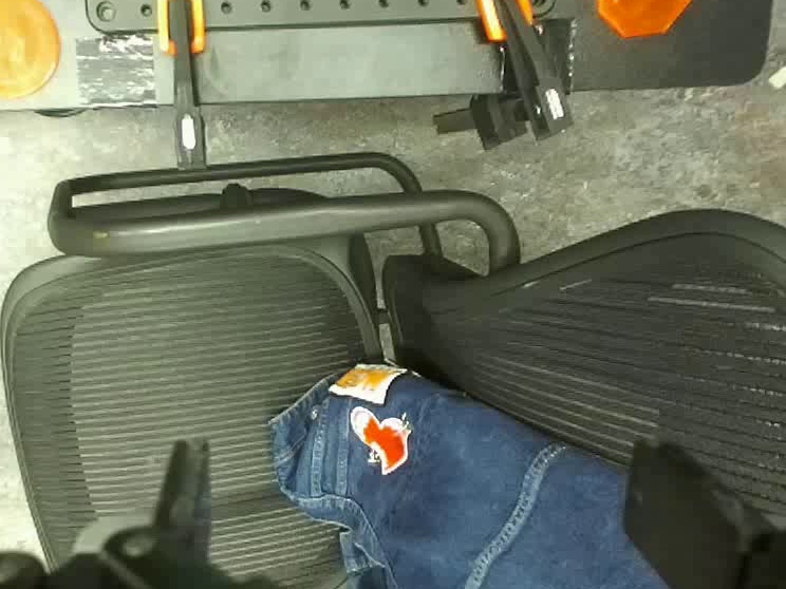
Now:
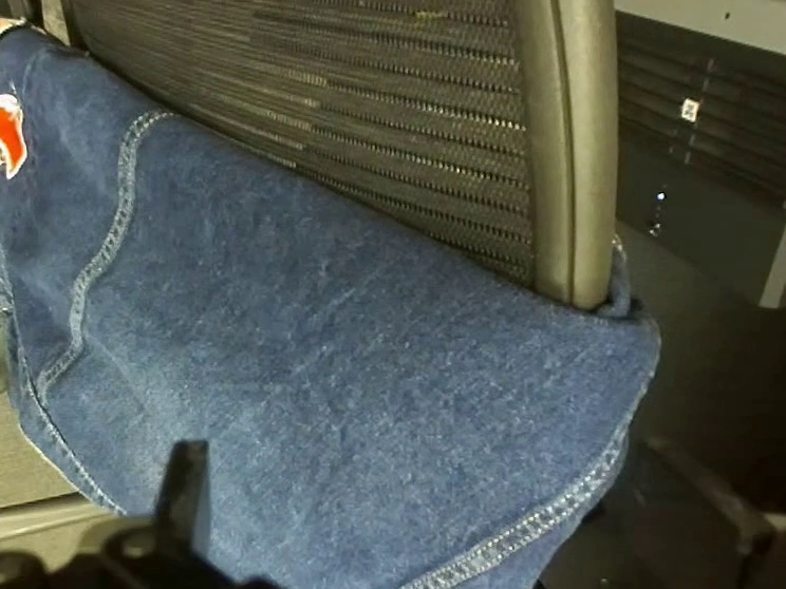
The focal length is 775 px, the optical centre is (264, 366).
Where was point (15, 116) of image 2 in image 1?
[400, 433]
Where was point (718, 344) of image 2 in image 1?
out of view
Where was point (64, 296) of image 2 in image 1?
[463, 566]
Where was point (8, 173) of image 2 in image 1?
[384, 470]
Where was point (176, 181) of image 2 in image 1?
[582, 492]
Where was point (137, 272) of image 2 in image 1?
[536, 552]
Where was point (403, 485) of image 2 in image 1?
out of view
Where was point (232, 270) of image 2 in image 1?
[633, 554]
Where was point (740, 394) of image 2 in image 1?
out of view
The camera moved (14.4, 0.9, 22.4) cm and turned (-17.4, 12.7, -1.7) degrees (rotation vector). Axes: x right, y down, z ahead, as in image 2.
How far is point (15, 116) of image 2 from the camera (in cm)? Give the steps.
Match in image 1: (400, 433)
Lens distortion: small
Corrected for the turn = (400, 433) rotated by (17.4, -12.7, 1.7) degrees = (228, 196)
Shift in x = 228 - 15 = 213 px
Pixels from centre = 228 - 264 = -36 px
Depth = (focal length * move right - pixels from centre * move ahead) / shift = (775 * 14.4 - (-36) * 22.4) / 213 = (11160 - (-806.4)) / 213 = 11966.4 / 213 = 56.2 cm
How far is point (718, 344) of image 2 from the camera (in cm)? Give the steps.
Match in image 1: out of view, so can't triangulate
Estimated depth ~ 161.0 cm
